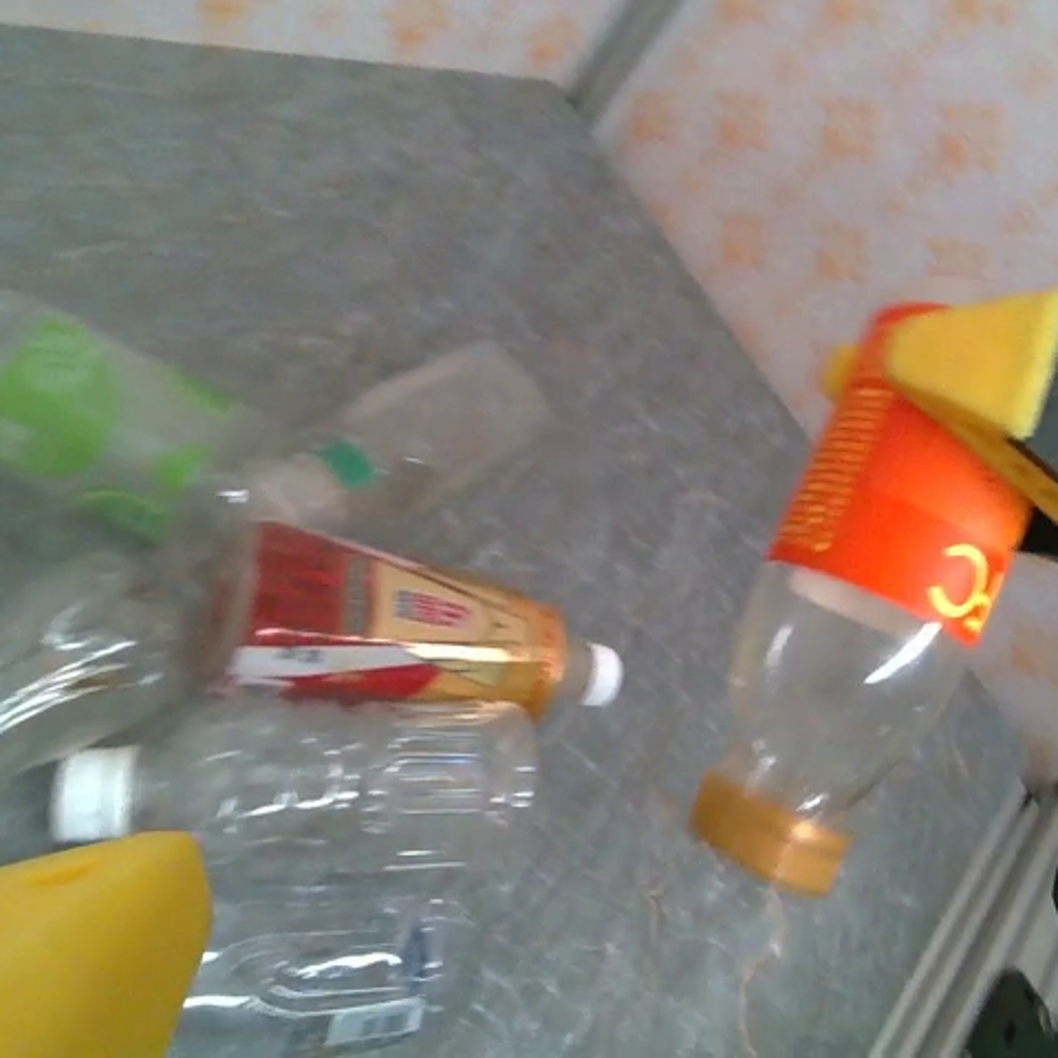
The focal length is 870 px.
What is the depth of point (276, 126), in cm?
53.2
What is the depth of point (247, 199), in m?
0.489
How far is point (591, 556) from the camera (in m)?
0.513
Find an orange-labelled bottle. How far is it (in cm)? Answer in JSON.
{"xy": [871, 605], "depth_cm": 21.1}
